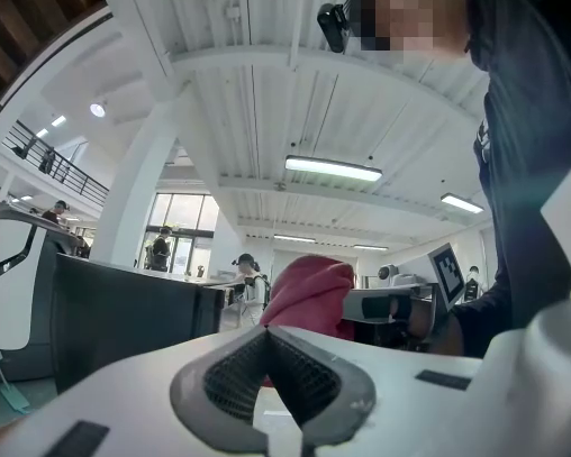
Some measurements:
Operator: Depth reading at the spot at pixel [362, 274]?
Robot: 17.1 ft
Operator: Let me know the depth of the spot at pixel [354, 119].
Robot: 5.4 ft
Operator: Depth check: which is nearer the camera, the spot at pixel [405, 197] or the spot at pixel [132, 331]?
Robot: the spot at pixel [132, 331]
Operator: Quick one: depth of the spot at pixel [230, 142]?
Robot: 6.8 ft
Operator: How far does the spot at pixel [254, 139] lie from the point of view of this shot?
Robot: 6.7 ft
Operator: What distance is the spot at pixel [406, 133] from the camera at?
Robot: 5.5 ft
